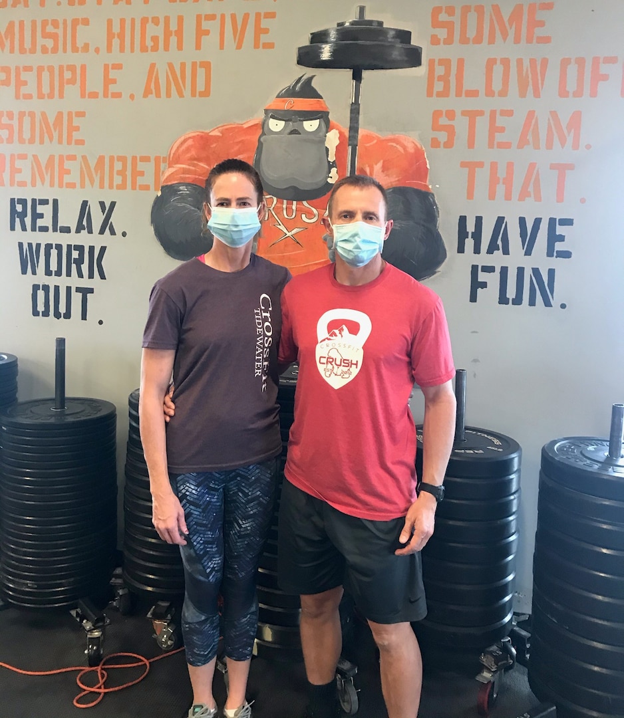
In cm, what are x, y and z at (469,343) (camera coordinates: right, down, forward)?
(59, -6, 219)

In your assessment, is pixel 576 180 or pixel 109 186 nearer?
pixel 576 180

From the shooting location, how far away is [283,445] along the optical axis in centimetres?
201

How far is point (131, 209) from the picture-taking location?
8.02 ft

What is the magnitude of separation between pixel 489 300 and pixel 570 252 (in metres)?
0.32

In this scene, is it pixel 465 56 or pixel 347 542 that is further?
pixel 465 56

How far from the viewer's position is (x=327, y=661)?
1.69 m

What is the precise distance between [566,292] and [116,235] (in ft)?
5.89

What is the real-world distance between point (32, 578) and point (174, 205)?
1.53 metres

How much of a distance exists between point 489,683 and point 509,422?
88 cm

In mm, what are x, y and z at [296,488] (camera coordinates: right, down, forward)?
(-42, 345, 1567)

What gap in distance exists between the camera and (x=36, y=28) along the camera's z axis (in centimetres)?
244

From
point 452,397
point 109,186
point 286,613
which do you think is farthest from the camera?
point 109,186

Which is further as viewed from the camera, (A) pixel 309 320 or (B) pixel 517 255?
(B) pixel 517 255

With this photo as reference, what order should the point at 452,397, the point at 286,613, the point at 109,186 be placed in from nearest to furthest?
the point at 452,397 → the point at 286,613 → the point at 109,186

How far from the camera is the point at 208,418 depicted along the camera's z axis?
4.96 feet

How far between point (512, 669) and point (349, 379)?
52.5 inches

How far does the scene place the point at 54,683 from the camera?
1908mm

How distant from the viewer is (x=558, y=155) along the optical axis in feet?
6.71

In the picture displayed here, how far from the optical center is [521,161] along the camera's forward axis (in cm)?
208

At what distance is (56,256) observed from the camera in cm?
255

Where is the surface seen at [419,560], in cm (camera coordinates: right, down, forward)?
(28, 53, 154)

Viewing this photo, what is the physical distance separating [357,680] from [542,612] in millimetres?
654
